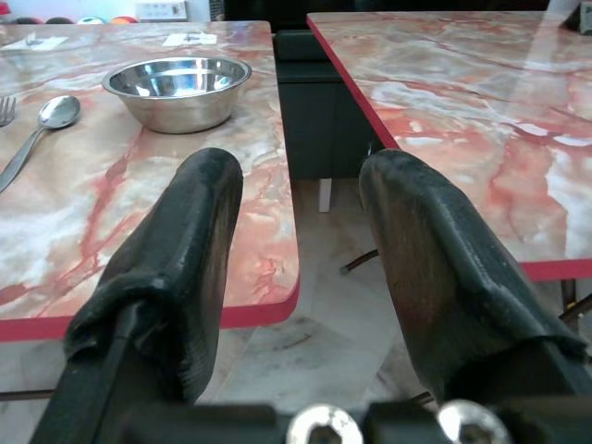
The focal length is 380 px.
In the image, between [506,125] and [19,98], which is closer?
[506,125]

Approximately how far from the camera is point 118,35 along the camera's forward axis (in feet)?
2.553

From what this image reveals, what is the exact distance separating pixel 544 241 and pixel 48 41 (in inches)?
34.77

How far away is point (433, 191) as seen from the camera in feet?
0.227

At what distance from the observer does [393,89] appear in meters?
0.458

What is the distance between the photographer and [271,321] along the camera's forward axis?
21.0 centimetres

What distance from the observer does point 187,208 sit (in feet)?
0.217

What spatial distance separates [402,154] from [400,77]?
0.458 meters

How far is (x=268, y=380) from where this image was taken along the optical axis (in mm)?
943

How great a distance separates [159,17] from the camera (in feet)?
4.150

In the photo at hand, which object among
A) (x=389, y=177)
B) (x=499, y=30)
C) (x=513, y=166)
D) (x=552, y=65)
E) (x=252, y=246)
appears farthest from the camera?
(x=499, y=30)

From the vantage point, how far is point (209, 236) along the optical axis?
0.211ft

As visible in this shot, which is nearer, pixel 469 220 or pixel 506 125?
pixel 469 220

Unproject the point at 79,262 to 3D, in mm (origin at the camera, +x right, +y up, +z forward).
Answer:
(-130, -27, 225)

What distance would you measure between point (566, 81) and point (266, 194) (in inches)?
17.80

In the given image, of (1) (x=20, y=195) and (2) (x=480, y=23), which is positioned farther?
(2) (x=480, y=23)

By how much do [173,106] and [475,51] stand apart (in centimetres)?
52.5

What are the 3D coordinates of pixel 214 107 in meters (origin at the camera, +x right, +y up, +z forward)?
(-0.079, 0.108, 0.369)

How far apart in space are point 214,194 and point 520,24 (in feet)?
3.272

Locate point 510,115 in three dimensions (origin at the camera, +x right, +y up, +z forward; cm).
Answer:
(22.6, 10.7, 39.3)

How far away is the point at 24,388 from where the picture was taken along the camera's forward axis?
929 mm

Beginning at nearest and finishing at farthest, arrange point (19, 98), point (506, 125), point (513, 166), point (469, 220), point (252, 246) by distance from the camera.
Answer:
point (469, 220) → point (252, 246) → point (513, 166) → point (506, 125) → point (19, 98)

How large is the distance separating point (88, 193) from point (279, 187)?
146 millimetres
